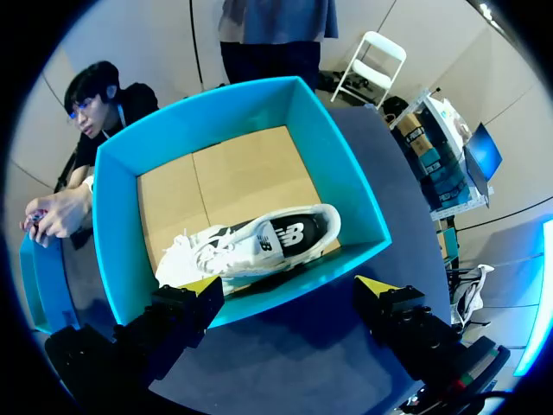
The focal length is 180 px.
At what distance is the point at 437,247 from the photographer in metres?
0.39

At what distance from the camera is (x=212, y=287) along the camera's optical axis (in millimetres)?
92

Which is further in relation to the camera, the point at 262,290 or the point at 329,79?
the point at 329,79

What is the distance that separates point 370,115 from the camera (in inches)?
17.84

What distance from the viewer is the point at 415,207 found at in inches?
15.73

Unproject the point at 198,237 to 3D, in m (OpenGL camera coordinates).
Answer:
(-0.131, -0.036, -0.240)

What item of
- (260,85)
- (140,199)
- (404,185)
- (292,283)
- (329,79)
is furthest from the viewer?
(329,79)

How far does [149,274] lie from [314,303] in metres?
0.31

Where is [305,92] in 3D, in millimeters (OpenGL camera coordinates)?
(27, 194, -249)

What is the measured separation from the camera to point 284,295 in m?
0.17

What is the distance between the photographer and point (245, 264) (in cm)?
21.1

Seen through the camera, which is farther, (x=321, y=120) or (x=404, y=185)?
(x=404, y=185)

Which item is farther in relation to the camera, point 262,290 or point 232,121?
point 232,121

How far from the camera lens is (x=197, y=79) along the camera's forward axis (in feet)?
3.27

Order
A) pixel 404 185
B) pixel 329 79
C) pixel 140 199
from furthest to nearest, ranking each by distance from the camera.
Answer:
pixel 329 79 > pixel 404 185 > pixel 140 199

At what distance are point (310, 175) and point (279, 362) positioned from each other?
378 mm

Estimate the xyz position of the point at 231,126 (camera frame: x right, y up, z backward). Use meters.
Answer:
(-0.110, 0.164, -0.308)

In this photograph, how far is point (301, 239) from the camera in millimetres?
279

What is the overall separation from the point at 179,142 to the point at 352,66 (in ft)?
5.39

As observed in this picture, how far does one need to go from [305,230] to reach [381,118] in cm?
45.4

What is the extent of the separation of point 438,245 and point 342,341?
380 mm

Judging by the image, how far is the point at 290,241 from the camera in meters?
0.27

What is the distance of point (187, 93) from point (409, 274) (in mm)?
1734
